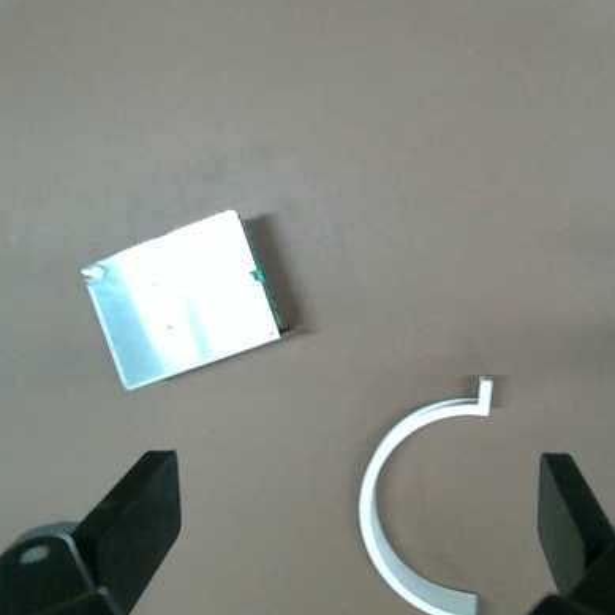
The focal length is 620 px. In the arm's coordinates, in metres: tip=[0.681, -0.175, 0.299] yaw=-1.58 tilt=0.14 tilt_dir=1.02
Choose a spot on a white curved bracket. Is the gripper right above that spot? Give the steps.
White curved bracket: at (449, 604)
Spot straight below the gripper: (434, 330)
Gap right in the image ≈ 0.008 m
Gap up in the image ≈ -0.205 m
Image right, in the arm's axes = (cos(yaw), sin(yaw)) = (cos(-1.58), sin(-1.58)) = (-0.009, -1.000)
Image up, in the arm's axes = (-sin(yaw), cos(yaw)) = (1.000, -0.009)
Move = gap right × image right + gap up × image up = 0.008 × (-0.009, -1.000) + (-0.205) × (1.000, -0.009) = (-0.205, -0.006) m
Target = tip + move = (0.681, -0.175) + (-0.205, -0.006) = (0.476, -0.181) m
Distance to move = √((-0.205)² + (-0.006)²) = 0.205 m
Lined up (within 0.02 m)? 0.205 ≥ 0.02, so no
